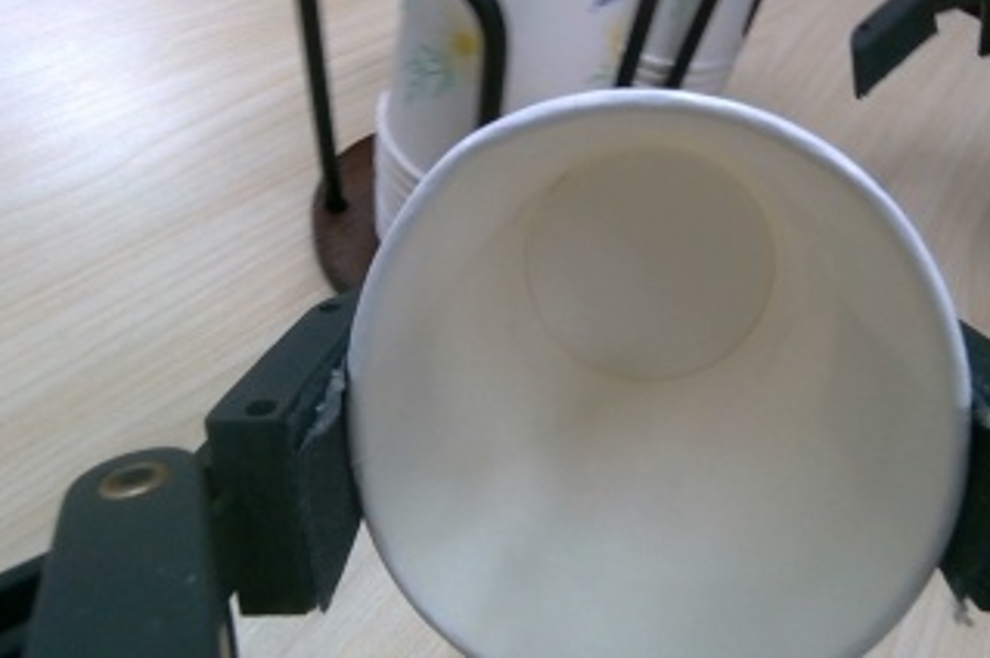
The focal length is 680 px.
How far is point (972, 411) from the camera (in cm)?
7.2
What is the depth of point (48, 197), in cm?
23.1
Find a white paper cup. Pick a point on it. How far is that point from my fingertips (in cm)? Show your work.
Where the fingertips would meet: pixel (610, 330), depth ≈ 11.4 cm
White paper cup: pixel (659, 364), depth ≈ 13.0 cm
Ahead = object depth - fingertip depth = 13.0 - 11.4 = 1.6 cm
Right of the fingertips ≈ 1.1 cm
Down from the fingertips ≈ 0.8 cm
Total distance = √(ahead² + right² + down²) = √(1.6² + 1.1² + 0.8²) = 2.1 cm
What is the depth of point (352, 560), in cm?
17.8
